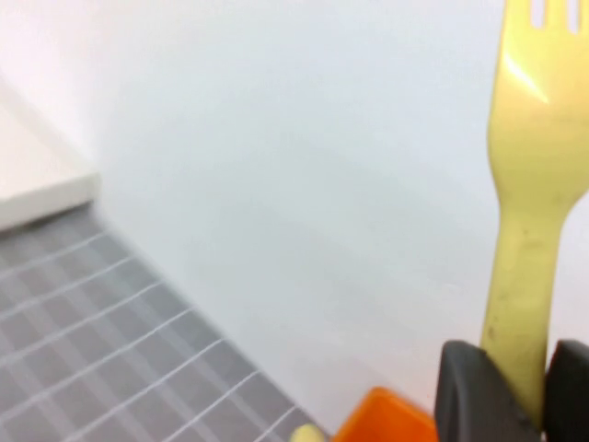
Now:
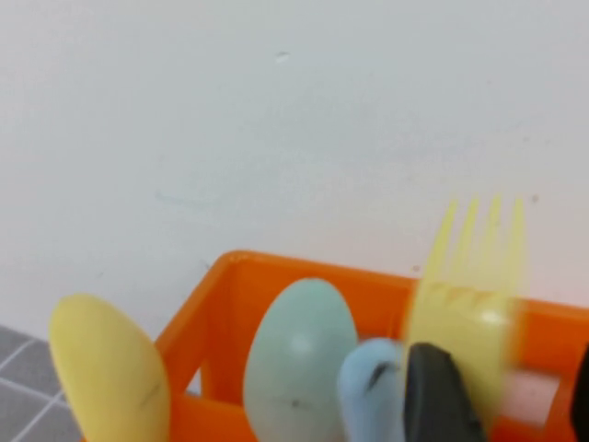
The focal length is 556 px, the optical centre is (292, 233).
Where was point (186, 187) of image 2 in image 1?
[354, 304]
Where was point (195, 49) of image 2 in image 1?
[392, 240]
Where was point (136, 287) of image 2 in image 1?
[297, 339]
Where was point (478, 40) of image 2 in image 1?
[572, 325]
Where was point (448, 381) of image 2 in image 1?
on the gripper
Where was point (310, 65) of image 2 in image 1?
[461, 284]
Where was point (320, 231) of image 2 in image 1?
[432, 370]
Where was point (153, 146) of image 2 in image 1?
[342, 273]
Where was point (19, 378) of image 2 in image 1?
[207, 365]
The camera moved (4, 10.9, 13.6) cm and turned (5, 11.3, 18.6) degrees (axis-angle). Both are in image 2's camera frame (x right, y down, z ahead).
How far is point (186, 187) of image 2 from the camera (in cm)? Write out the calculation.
In image 1: (354, 304)
Lens distortion: small
Corrected for the turn = (354, 304) rotated by (-5, -11.3, -18.6) degrees = (273, 347)
Disparity in y = 347 - 187 = 160 px
Pixels from centre = 347 - 233 = 114 px
Depth = (focal length * move down - pixels from centre * move ahead) / disparity = (556 * 10.9 - 114 * 13.6) / 160 = (6060.4 - 1550.4) / 160 = 4510 / 160 = 28.2 cm
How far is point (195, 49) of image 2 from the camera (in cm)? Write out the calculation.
In image 1: (392, 240)
Lens distortion: small
Corrected for the turn = (392, 240) rotated by (-5, -11.3, -18.6) degrees = (288, 273)
Disparity in y = 273 - 49 = 224 px
Pixels from centre = 273 - 233 = 40 px
Depth = (focal length * move down - pixels from centre * move ahead) / disparity = (556 * 10.9 - 40 * 13.6) / 224 = (6060.4 - 544) / 224 = 5516.4 / 224 = 24.6 cm
